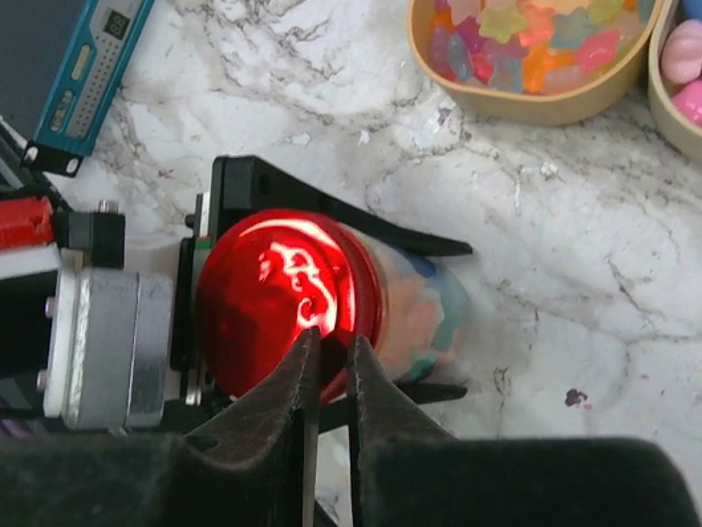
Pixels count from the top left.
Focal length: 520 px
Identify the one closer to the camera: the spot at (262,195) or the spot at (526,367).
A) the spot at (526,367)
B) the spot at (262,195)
B
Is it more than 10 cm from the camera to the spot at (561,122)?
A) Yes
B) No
A
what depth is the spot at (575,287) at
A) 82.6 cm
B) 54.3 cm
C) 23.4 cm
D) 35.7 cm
C
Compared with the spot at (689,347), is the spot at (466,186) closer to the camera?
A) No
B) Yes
A
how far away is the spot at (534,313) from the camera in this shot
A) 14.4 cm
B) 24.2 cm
B
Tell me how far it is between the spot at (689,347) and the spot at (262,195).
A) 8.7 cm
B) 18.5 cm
B
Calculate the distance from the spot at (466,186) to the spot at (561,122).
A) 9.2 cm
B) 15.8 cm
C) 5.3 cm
C
